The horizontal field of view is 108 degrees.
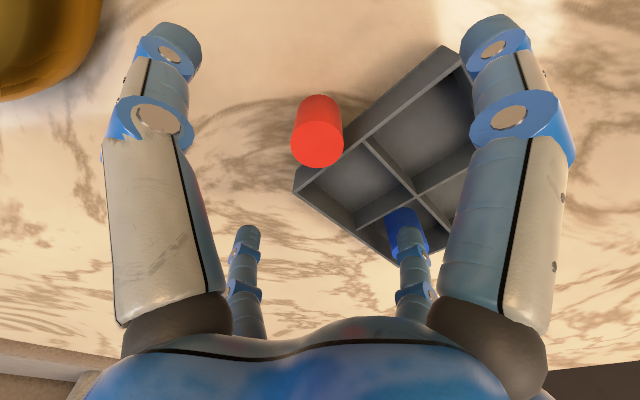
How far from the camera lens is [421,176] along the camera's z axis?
0.192 meters

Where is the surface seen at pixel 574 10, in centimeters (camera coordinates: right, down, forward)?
(13.6, -10.1, 12.5)

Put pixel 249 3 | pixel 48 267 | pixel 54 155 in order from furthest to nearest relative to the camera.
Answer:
1. pixel 48 267
2. pixel 54 155
3. pixel 249 3

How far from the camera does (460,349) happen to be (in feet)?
0.100

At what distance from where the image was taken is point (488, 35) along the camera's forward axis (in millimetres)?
78

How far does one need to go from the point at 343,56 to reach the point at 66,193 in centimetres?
28.5

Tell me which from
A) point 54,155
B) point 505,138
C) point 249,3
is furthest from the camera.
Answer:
point 54,155

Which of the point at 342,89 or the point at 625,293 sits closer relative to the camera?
the point at 342,89

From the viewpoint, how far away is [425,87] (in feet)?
0.406

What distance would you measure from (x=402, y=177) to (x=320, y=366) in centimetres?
16.6

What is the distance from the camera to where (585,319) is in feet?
1.358

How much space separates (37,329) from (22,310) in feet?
0.419

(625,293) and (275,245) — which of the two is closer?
(275,245)

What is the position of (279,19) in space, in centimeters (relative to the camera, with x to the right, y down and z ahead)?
(-2.3, -10.1, 13.0)

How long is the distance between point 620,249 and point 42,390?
261.9cm

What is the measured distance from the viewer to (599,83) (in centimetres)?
14.9

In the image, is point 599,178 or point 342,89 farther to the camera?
point 599,178

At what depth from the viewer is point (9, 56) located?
122 millimetres

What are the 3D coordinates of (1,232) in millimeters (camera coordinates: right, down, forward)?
(-372, 38, 272)

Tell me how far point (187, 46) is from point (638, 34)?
0.772 ft

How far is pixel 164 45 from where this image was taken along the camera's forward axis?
78 millimetres

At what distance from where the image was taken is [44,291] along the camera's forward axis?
38.0 centimetres

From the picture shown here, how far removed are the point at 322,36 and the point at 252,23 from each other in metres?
0.040
